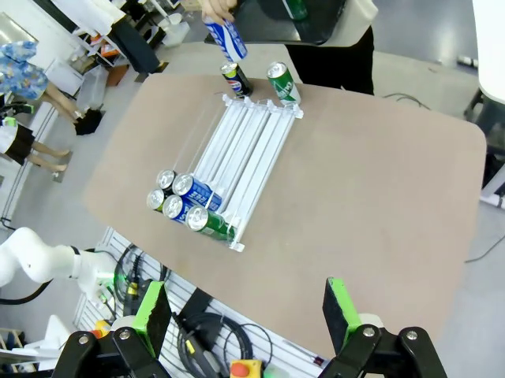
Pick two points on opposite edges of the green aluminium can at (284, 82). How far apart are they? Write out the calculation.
True size ≈ 5.0 cm
Endpoints: (274, 88), (293, 79)
Apparent size = sqrt((293 - 274)^2 + (88 - 79)^2) = 21 px
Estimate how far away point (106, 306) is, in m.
0.90
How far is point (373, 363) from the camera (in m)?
0.09
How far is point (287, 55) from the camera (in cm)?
200.5
